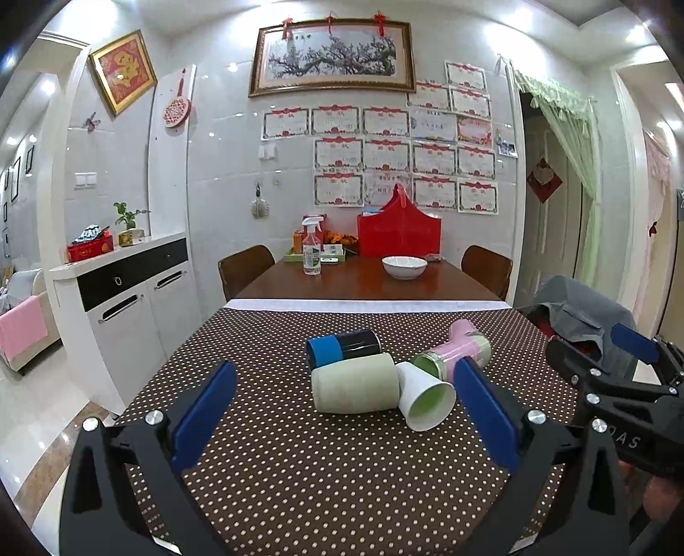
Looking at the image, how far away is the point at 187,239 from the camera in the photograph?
4.830ft

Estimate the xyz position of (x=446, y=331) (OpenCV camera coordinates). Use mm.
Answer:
(228, 100, 551)

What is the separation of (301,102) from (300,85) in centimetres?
11.4

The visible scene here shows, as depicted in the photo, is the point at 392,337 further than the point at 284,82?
No

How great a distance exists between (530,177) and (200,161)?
274.7 cm

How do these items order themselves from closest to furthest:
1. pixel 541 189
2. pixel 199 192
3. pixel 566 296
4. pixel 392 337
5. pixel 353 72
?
pixel 392 337, pixel 566 296, pixel 353 72, pixel 199 192, pixel 541 189

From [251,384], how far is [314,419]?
127mm

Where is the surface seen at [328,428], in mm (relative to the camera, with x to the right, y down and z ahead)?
(-20, 184, 306)

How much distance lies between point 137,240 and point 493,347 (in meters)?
1.512

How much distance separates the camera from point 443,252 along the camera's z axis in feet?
4.808

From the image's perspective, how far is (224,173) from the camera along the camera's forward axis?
135.8 cm

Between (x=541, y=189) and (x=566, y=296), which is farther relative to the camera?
(x=541, y=189)

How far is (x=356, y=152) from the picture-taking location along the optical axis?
51.73 inches

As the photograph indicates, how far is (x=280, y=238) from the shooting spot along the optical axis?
1.474m

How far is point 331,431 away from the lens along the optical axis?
0.301m

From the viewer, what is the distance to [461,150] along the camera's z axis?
4.184 ft

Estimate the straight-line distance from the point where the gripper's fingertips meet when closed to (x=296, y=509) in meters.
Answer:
0.202

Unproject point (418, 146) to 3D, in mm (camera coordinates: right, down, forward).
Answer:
(415, -784, 1287)

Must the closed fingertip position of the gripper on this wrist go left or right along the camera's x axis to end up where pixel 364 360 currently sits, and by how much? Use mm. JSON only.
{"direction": "right", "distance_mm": 27}

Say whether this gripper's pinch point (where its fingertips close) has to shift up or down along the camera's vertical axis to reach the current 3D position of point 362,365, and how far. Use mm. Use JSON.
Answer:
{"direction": "down", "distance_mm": 66}

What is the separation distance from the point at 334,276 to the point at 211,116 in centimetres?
132.7

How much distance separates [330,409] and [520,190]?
1.703 m

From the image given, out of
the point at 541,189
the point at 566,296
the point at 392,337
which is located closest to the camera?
the point at 392,337

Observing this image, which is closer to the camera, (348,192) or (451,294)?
(451,294)

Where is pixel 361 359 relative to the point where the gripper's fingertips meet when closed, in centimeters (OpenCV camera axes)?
(2.3, 6.0, 20.5)

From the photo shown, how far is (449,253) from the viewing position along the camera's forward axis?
1467 millimetres

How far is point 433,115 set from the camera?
4.001 ft
